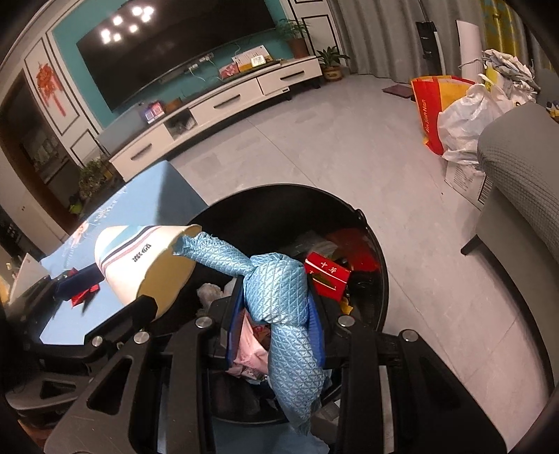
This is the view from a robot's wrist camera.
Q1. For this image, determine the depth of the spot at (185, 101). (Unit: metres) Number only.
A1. 1.444

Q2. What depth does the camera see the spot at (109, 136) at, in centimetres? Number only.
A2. 130.8

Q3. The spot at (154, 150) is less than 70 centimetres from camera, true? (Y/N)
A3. N

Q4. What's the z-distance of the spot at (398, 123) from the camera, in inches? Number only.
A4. 38.4

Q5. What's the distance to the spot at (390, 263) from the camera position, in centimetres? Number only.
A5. 54.2

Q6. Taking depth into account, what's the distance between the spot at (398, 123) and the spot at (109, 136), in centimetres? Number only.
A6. 216.4

